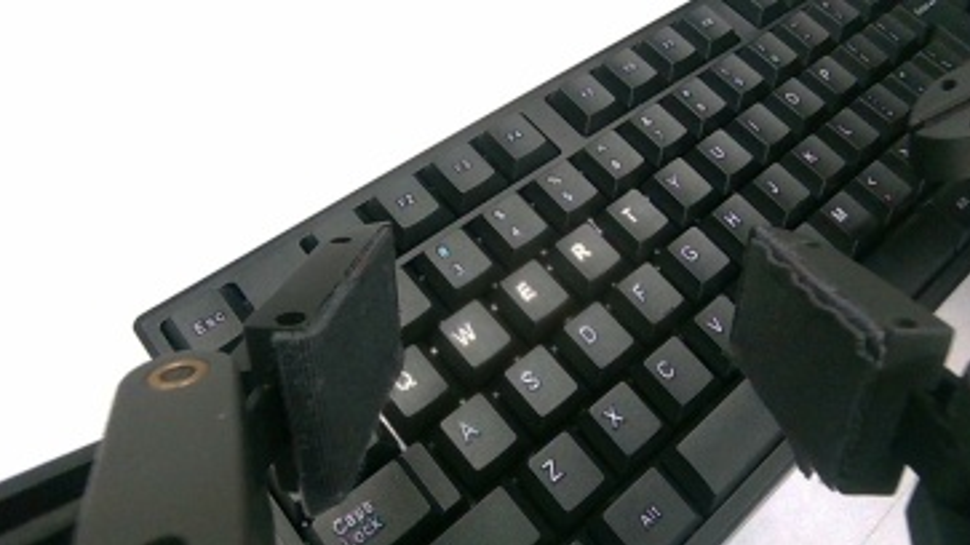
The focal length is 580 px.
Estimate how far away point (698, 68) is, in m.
0.191
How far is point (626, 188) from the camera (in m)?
0.166
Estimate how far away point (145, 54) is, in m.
0.193
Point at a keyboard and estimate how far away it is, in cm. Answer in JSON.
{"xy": [578, 471], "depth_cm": 12.9}
